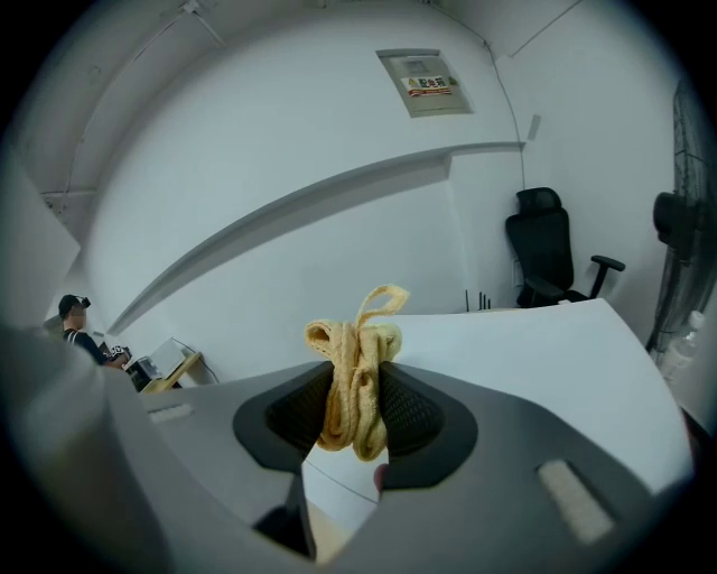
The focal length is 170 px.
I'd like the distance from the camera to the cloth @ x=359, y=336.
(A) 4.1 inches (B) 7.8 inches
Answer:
(A)
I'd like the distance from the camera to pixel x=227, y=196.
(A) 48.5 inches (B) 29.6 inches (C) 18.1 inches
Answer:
(B)
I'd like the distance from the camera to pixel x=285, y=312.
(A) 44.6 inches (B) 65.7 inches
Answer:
(A)
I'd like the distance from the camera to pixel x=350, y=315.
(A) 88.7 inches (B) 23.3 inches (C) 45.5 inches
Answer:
(C)
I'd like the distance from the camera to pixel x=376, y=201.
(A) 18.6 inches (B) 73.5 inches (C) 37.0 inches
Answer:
(C)
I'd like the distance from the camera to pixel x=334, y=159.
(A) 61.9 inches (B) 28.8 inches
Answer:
(B)
